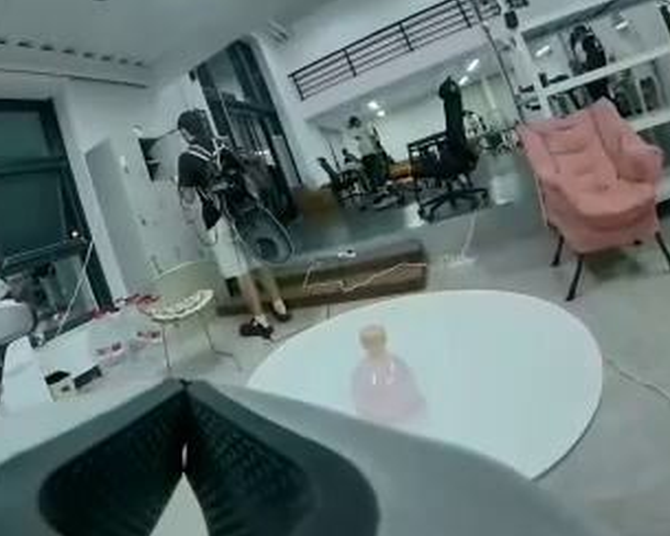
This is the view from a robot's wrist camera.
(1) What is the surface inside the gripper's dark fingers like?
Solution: It is covered in a textured pattern of small bumps or dots.
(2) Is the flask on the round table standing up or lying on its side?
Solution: Standing upright
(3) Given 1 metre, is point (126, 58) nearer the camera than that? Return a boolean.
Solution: false
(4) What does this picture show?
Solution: A gripper faces a round white table with a small flask on it, in a large room with chairs, desks and a few people, one of them wearing a backpack-like rig.
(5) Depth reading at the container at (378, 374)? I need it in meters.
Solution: ~0.40 metres
